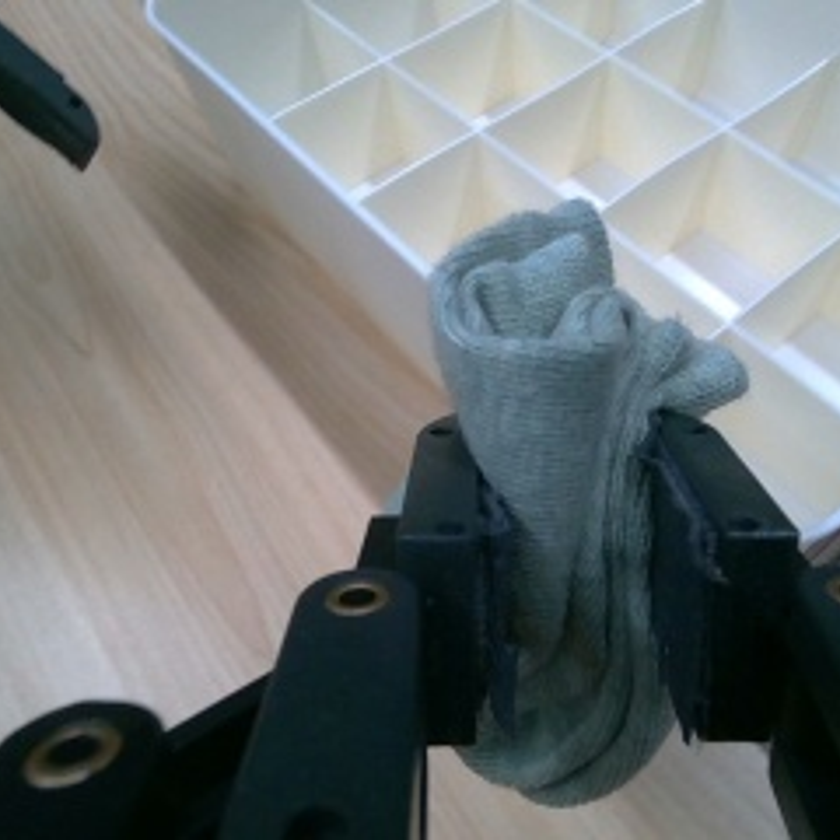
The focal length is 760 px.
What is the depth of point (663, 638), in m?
0.090
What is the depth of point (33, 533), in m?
0.251
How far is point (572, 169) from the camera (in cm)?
31.3
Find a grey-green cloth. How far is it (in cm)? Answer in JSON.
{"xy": [561, 362], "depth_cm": 8.3}
